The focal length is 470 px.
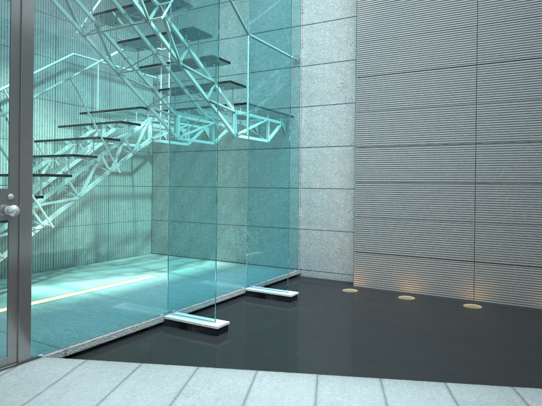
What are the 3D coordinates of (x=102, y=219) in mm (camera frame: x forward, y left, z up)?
(2561, 920, -180)

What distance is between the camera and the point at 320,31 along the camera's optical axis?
14.9 feet

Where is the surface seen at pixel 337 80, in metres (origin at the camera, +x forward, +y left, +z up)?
(4.46, -0.64, 1.02)

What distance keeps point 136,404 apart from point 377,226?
9.05 ft

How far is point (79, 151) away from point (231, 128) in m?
1.41

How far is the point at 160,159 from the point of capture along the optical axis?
2.95 m

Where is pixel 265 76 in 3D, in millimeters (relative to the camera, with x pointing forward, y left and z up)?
(3754, 44, 884)

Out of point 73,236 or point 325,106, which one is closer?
point 73,236

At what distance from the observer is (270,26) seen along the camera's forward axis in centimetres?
374

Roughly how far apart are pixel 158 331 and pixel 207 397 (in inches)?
42.9

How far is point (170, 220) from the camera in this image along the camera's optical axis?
3.01 meters

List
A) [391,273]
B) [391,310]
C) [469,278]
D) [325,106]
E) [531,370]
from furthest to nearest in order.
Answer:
[325,106]
[391,273]
[469,278]
[391,310]
[531,370]

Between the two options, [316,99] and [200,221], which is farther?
[316,99]

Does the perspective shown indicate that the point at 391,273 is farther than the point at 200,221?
Yes

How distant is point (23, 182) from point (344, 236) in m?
2.95

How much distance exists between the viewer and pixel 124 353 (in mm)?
2457

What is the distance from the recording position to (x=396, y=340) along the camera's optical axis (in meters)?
2.73

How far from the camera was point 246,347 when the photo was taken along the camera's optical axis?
2584mm

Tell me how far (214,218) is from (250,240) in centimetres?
103

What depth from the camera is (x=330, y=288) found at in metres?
4.08

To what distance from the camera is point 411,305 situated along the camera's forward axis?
354 cm

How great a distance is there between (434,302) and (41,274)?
110 inches

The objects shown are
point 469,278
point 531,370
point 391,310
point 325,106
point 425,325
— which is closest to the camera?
point 531,370
